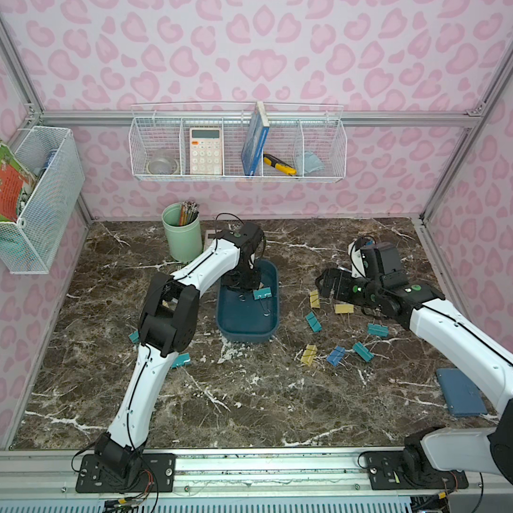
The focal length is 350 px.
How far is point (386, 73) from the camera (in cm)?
90.7
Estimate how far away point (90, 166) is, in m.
1.110
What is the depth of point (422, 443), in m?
0.644
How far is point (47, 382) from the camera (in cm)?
88.2
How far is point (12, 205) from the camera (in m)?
0.785
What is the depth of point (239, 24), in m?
0.823
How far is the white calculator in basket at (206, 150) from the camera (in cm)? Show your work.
Edge pixels: (206, 126), (206, 175)
Real span: about 13.3 cm
Apparent span = 175 - 126 = 49 px
Depth = focal length * real span / apparent span = 350 * 13.3 / 49 = 95.0 cm
